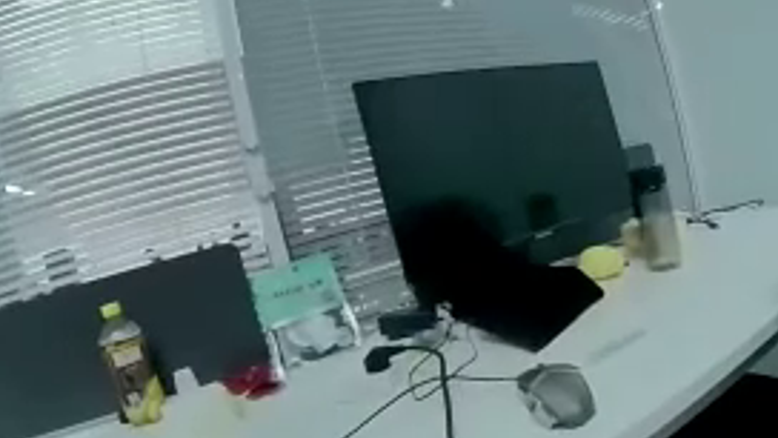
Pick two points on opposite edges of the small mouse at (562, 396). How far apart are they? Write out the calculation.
Real size ≈ 6.8 cm
Endpoints: (522, 396), (593, 396)
Size in the image = 593 - 522 = 71 px
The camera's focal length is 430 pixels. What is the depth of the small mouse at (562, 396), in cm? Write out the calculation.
Depth = focal length * real size / size in the image = 430 * 6.8 / 71 = 41.2 cm
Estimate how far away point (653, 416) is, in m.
0.35
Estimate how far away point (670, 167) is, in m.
1.28
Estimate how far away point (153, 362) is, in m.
0.66
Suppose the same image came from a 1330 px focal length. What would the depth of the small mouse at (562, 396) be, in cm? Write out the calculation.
Depth = focal length * real size / size in the image = 1330 * 6.8 / 71 = 127.4 cm
